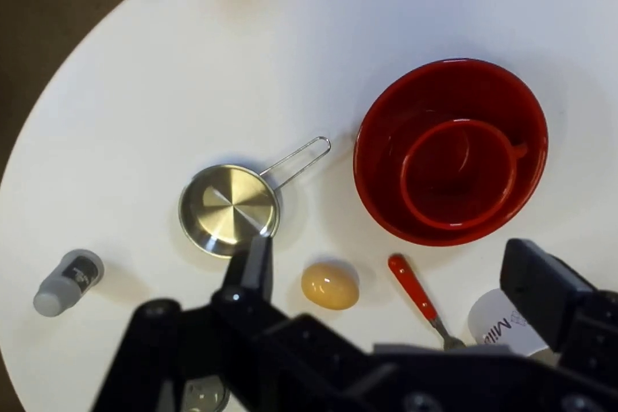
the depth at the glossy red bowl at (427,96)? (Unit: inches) about 14.8 inches
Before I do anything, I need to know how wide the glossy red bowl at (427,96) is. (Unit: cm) about 16.2 centimetres
